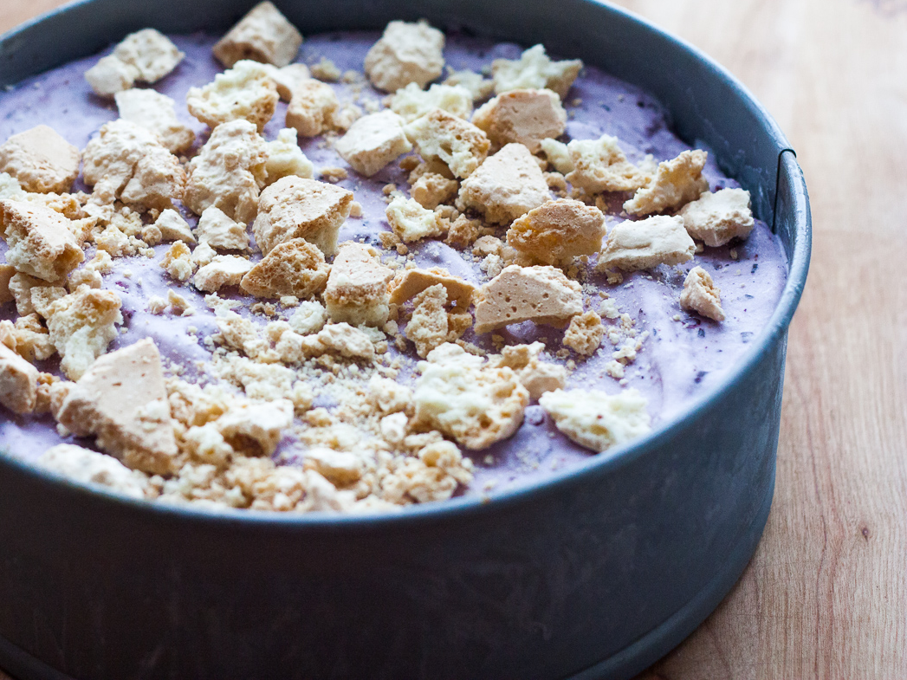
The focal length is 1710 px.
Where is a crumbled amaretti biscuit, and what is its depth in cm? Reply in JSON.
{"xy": [125, 407], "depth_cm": 39.2}
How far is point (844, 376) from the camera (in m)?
0.50
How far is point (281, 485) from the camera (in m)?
0.38
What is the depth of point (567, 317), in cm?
42.3
